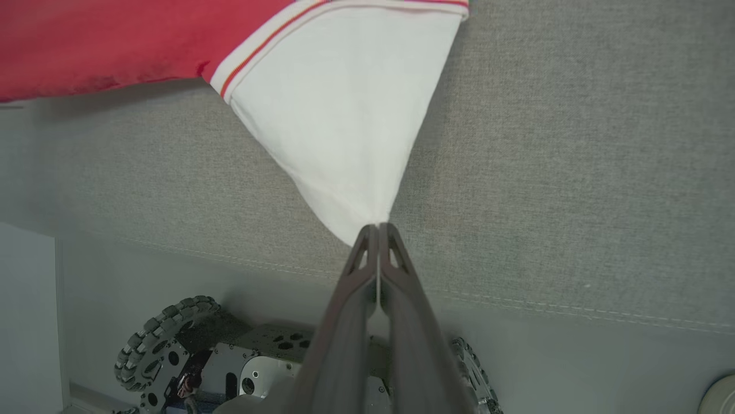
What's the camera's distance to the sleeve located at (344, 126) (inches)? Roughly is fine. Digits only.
6

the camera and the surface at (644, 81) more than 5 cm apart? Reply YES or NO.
YES

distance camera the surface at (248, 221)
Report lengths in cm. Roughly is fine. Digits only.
21

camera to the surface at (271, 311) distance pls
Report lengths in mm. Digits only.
224

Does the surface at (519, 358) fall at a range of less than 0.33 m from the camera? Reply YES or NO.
YES

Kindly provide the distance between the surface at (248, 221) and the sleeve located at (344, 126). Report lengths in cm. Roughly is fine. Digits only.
11

